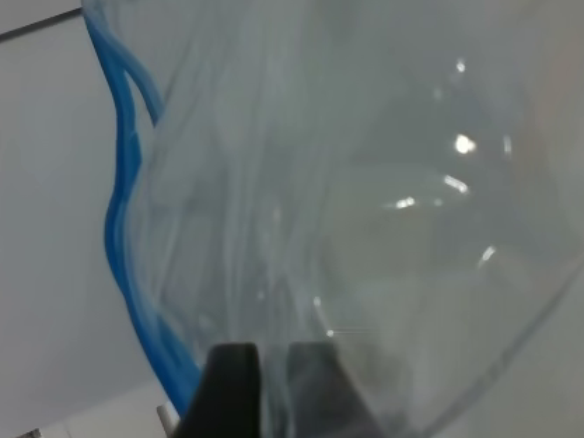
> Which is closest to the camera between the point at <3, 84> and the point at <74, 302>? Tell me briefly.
The point at <3, 84>, it seems.
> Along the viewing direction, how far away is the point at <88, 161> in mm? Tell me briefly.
About 727 mm from the camera.
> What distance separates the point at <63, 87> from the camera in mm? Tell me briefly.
690 mm from the camera.
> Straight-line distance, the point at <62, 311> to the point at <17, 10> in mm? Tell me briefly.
Roughly 294 mm.
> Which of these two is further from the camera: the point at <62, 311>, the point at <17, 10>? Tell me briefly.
the point at <62, 311>
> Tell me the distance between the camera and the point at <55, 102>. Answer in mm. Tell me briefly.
About 695 mm.
